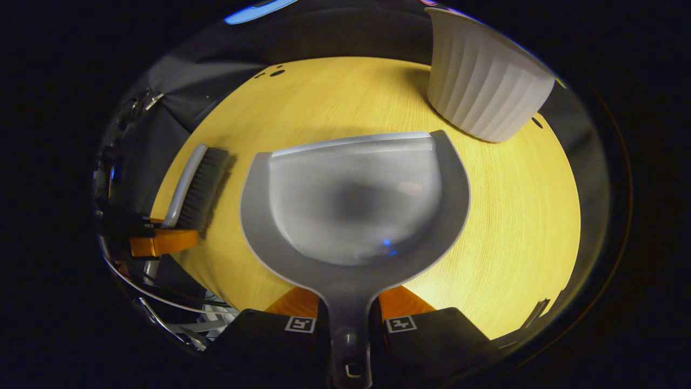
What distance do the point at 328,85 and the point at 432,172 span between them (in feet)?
0.92

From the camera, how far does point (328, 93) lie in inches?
10.25

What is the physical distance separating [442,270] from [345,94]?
13.16 inches

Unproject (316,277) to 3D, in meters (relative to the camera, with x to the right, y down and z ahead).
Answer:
(-0.023, 0.067, 0.116)

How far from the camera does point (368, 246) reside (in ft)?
0.48

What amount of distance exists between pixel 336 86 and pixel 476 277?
41.8 centimetres

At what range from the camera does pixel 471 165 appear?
7.44 inches

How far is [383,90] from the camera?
0.25m

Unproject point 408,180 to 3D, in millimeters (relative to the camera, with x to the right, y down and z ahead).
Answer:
(59, -19, 156)

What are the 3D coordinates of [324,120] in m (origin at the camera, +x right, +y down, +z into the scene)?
(-0.033, -0.133, 0.235)

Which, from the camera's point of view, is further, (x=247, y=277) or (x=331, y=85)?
(x=331, y=85)

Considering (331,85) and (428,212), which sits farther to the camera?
(331,85)

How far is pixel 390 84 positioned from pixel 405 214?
0.29 m

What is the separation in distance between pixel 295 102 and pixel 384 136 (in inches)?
8.34

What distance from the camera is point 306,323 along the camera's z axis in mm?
61

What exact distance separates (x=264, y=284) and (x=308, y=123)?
264 millimetres

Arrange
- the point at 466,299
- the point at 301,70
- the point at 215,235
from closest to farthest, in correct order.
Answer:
1. the point at 466,299
2. the point at 215,235
3. the point at 301,70

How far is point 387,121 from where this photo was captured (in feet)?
0.73

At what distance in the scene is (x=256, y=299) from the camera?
0.549ft

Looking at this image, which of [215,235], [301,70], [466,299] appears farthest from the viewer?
[301,70]

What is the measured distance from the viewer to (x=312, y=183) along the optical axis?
0.562ft

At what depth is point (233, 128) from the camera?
26.3 centimetres

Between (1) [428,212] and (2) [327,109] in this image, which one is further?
(2) [327,109]
